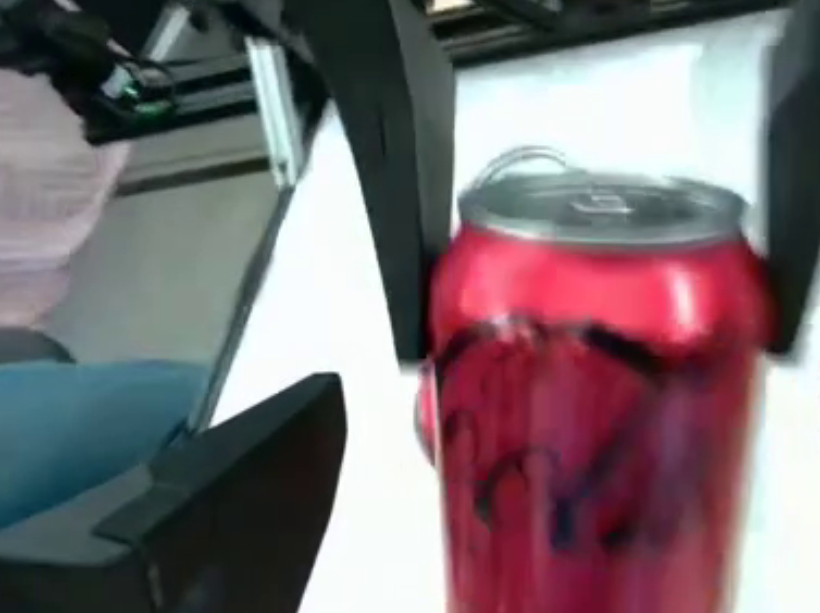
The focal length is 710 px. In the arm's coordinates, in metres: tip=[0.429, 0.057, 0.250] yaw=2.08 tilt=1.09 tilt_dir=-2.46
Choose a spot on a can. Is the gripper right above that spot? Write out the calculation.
Can: at (592, 407)
Where the gripper would land: (600, 447)
Gap right in the image ~ -0.001 m
Gap up in the image ~ 0.005 m
Image right, in the arm's axes = (cos(yaw), sin(yaw)) = (cos(2.08), sin(2.08)) = (-0.487, 0.873)
Image up, in the arm's axes = (-sin(yaw), cos(yaw)) = (-0.873, -0.487)
Move = gap right * image right + gap up * image up = -0.001 * (-0.487, 0.873) + 0.005 * (-0.873, -0.487) = (-0.004, -0.003) m
Goal = tip + move = (0.429, 0.057) + (-0.004, -0.003) = (0.425, 0.054) m
Distance to move = sqrt((-0.004)**2 + (-0.003)**2) = 0.005 m
Lined up (within 0.02 m)? 0.005 < 0.02, so yes
